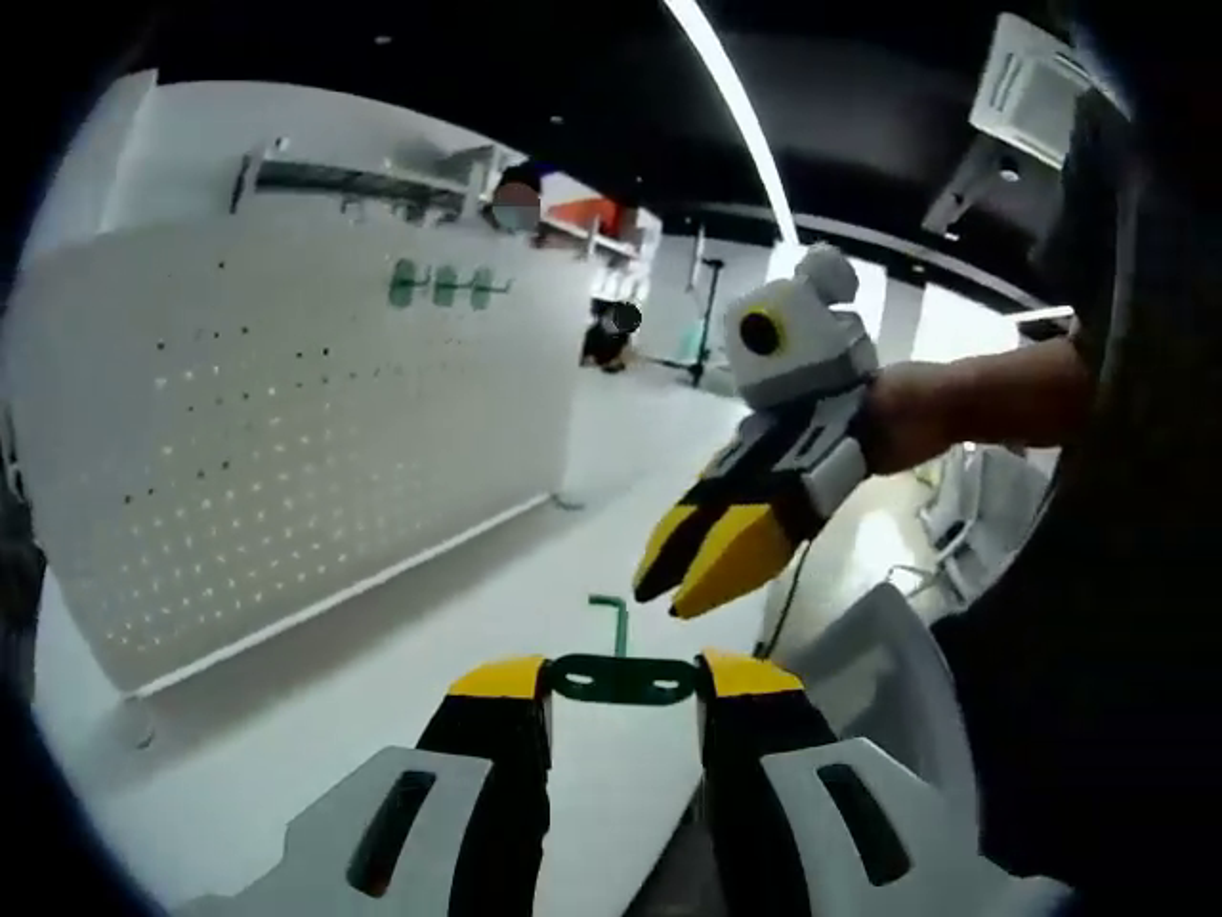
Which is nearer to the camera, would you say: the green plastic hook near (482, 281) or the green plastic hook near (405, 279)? Comparing how far the green plastic hook near (482, 281) and the green plastic hook near (405, 279) are from the camera, the nearer is the green plastic hook near (405, 279).
